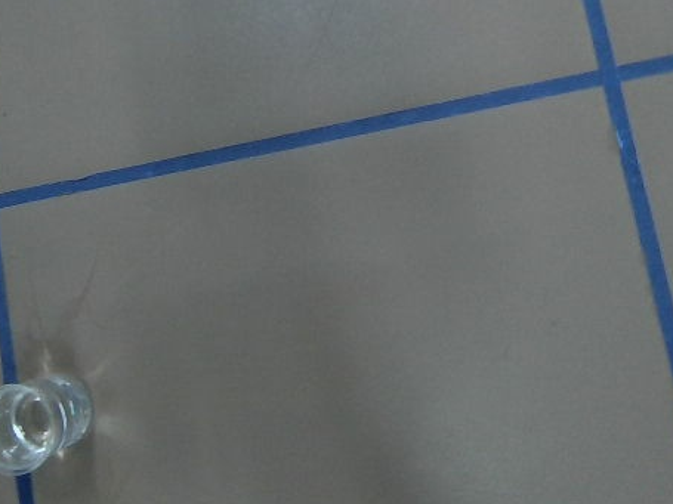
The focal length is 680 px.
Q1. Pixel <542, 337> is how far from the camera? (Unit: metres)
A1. 0.415 metres

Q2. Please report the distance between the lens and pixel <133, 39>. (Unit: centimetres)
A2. 43.3 centimetres

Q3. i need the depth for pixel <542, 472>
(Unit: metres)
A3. 0.413 metres

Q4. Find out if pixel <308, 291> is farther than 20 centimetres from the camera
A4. Yes

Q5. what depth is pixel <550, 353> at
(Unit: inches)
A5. 16.3 inches

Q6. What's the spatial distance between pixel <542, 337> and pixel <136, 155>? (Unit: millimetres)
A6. 273 millimetres

